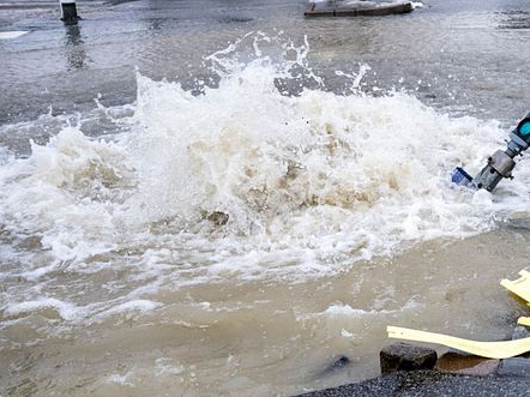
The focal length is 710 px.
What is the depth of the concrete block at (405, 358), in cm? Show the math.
Endpoints: (379, 360), (437, 355)
True size ≈ 19.9 cm
Size in pixels = √((437 - 379)² + (360 - 355)²) = 58 px
Distance from the camera = focal length · true size / size in pixels = 710 · 19.9 / 58 = 243.6 cm
